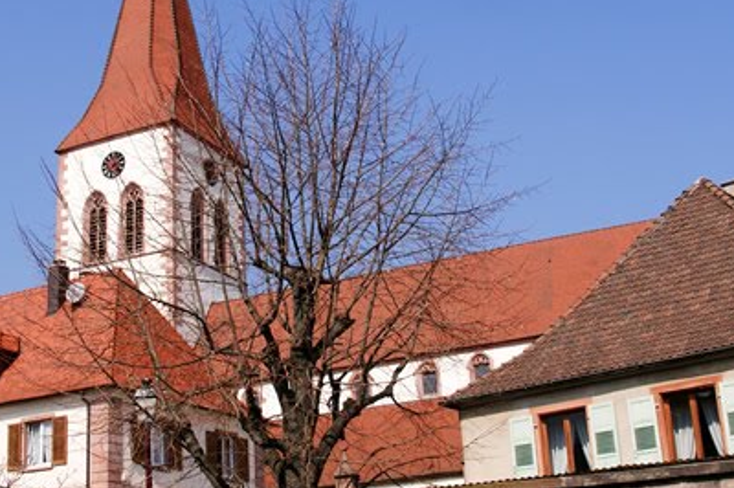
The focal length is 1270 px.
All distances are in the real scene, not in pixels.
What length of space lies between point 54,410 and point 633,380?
21.3m

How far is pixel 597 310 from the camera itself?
22674 millimetres

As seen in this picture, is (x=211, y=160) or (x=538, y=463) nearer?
(x=211, y=160)

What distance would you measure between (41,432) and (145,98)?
19.3 metres

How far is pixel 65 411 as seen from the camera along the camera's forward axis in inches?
1451

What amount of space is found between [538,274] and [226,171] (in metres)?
32.3

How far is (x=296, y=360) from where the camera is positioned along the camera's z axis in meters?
15.4

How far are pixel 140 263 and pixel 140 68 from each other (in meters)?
13.5

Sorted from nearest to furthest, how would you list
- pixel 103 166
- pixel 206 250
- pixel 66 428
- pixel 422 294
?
pixel 422 294 < pixel 206 250 < pixel 66 428 < pixel 103 166

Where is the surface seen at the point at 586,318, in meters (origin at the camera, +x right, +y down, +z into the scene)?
(3.88, 1.31, 22.73)

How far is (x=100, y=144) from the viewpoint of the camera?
54.4 meters

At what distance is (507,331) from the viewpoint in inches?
1843

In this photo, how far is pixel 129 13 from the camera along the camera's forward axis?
182ft

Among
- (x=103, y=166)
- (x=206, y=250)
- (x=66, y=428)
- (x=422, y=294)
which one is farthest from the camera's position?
(x=103, y=166)

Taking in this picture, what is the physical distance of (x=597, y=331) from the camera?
22.2 metres

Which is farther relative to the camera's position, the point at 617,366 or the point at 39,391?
the point at 39,391

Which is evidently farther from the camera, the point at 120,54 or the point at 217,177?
the point at 120,54

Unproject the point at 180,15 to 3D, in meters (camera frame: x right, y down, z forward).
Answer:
(-8.17, -10.02, 55.28)

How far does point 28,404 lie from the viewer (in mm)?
37769

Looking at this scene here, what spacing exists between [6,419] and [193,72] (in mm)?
12304

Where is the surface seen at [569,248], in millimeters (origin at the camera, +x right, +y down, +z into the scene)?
(7808, 169, 49420)

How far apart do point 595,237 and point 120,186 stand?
1944cm

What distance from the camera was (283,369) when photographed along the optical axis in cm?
1551
